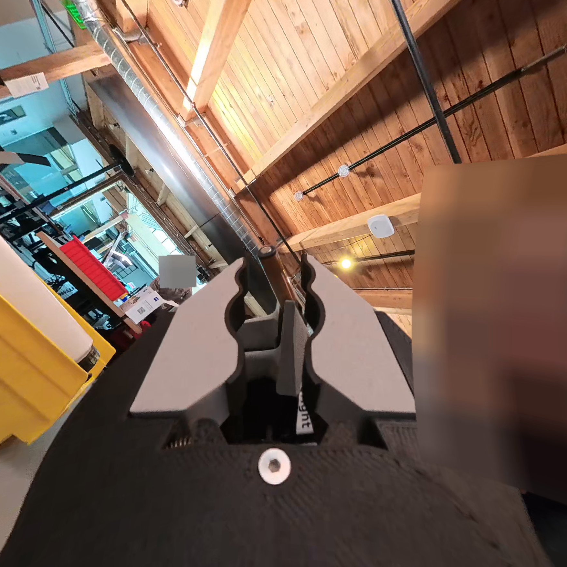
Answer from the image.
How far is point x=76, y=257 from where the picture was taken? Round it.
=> ~143 cm
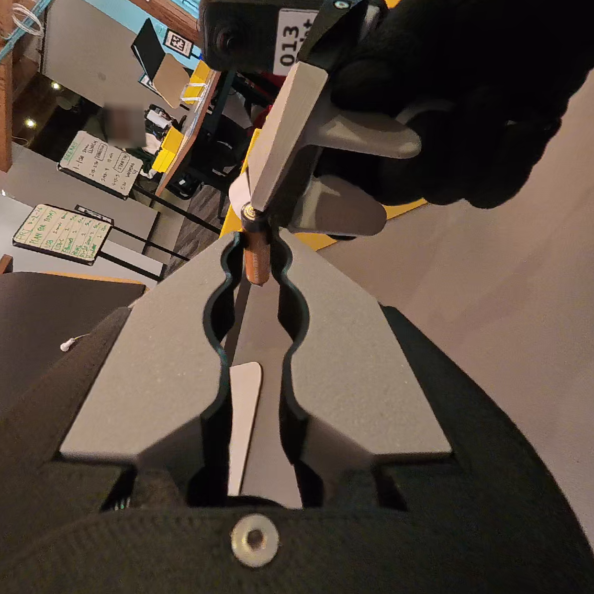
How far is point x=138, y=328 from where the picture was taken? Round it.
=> ~9 cm
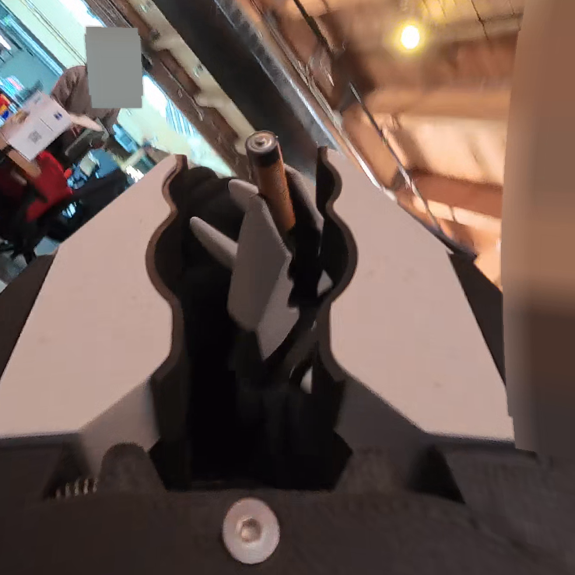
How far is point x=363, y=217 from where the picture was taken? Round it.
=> ~10 cm
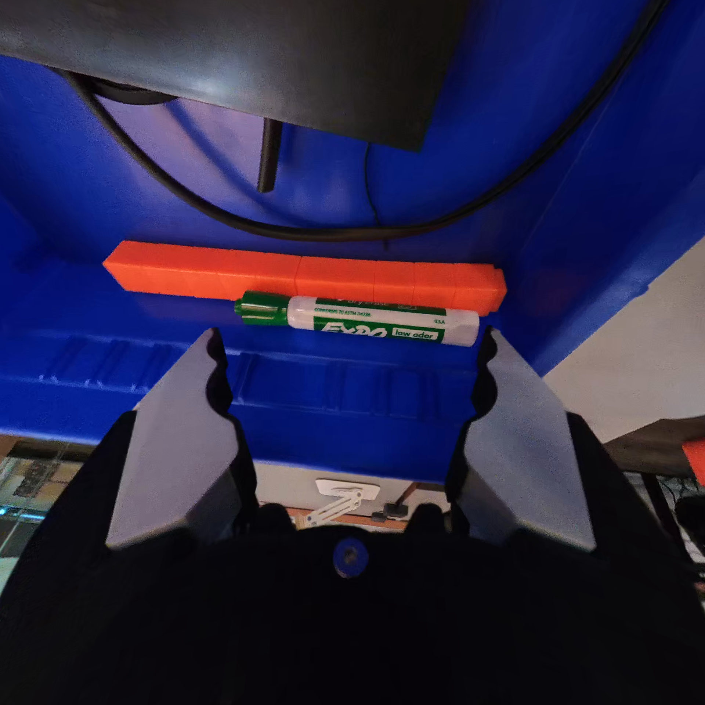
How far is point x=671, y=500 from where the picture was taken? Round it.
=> ~251 cm
